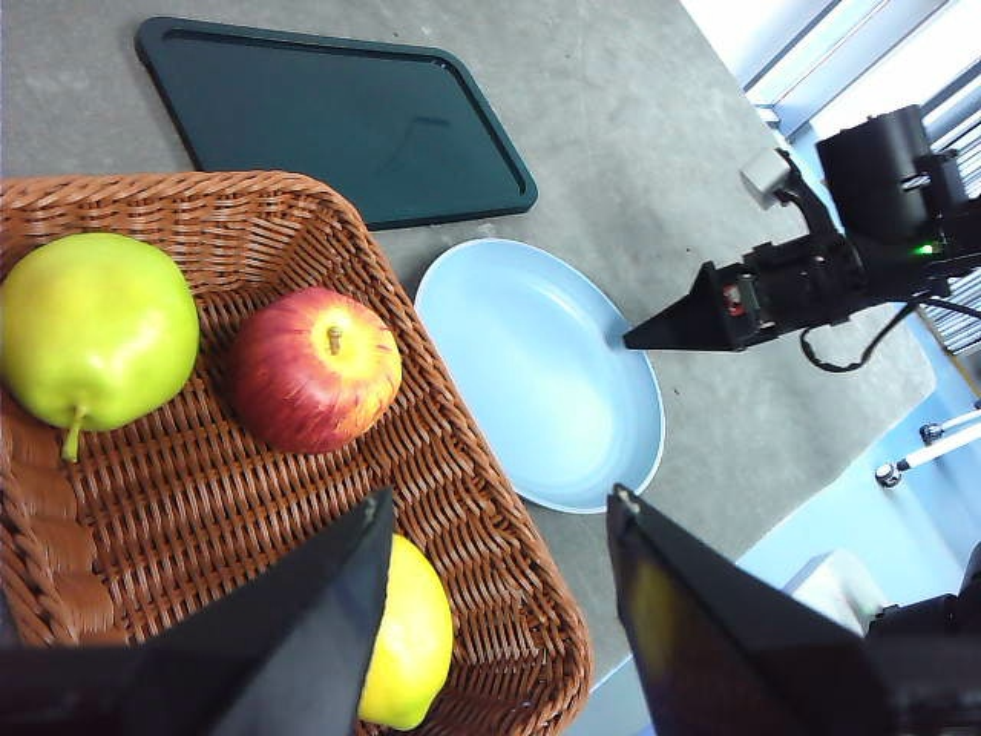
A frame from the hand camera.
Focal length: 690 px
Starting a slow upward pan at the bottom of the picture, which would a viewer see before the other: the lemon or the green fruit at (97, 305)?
The lemon
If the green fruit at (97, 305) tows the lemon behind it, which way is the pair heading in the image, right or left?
Left
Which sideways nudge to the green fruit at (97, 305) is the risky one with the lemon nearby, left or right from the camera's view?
Right
